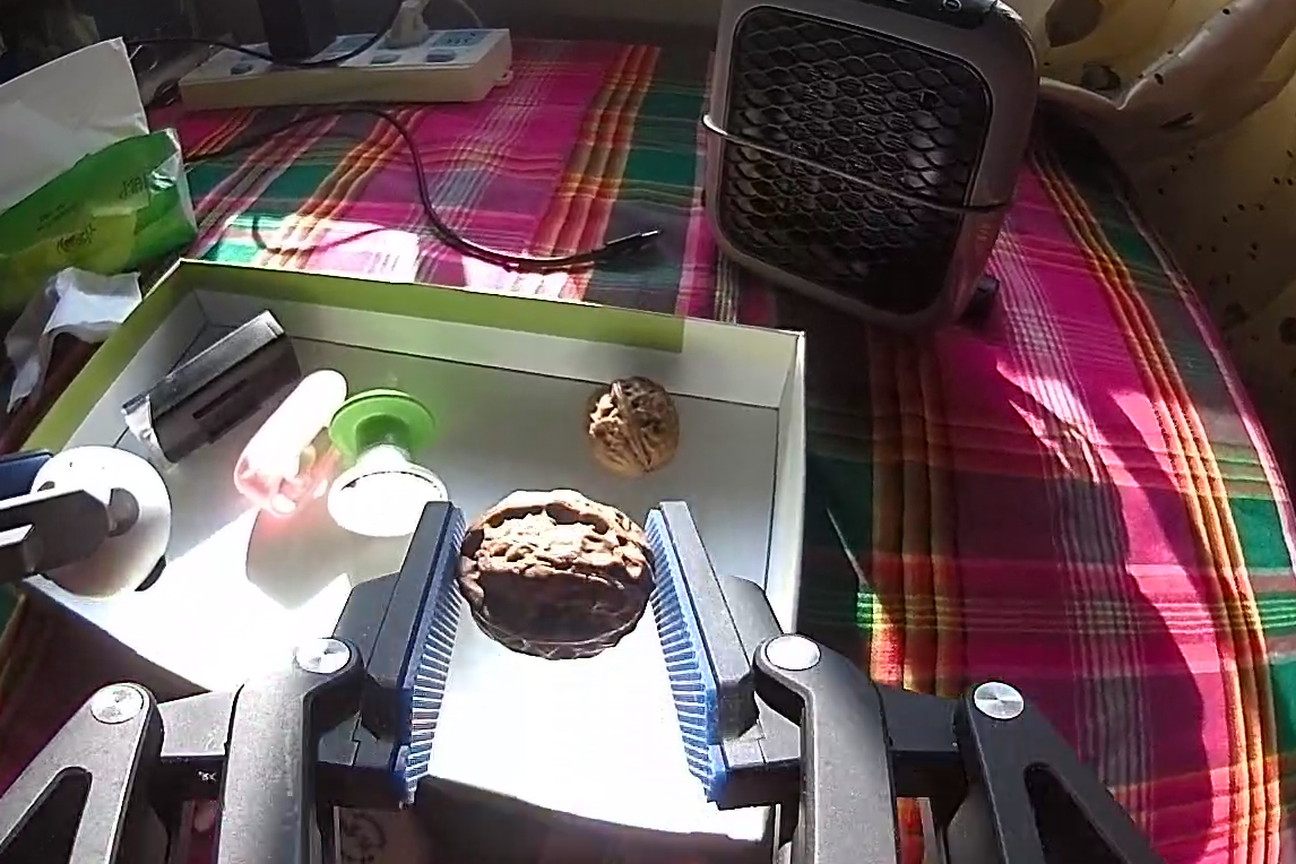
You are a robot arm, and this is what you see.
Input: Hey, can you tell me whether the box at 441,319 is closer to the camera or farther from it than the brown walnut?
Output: farther
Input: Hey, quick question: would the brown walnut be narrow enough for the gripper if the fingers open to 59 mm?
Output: Yep.
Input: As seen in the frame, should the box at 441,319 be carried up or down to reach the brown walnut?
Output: down
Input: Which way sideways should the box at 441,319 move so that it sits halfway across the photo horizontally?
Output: right
